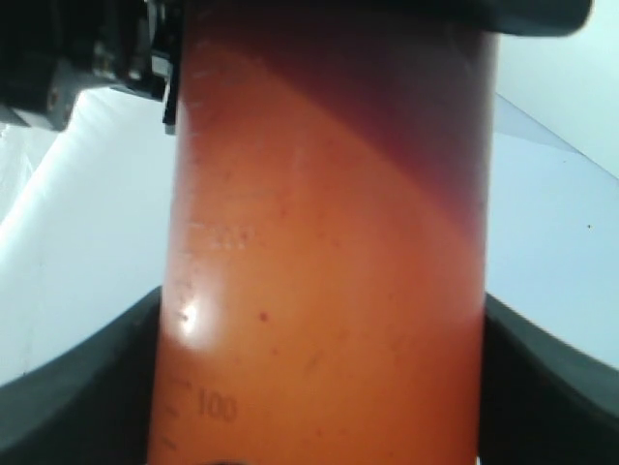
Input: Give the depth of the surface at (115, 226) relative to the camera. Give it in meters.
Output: 0.39
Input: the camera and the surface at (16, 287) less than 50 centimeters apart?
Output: yep
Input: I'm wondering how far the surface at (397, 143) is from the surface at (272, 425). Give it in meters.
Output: 0.05
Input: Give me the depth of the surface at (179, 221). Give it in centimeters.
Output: 9
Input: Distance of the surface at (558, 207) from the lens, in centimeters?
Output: 50
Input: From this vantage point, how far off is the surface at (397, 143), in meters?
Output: 0.08
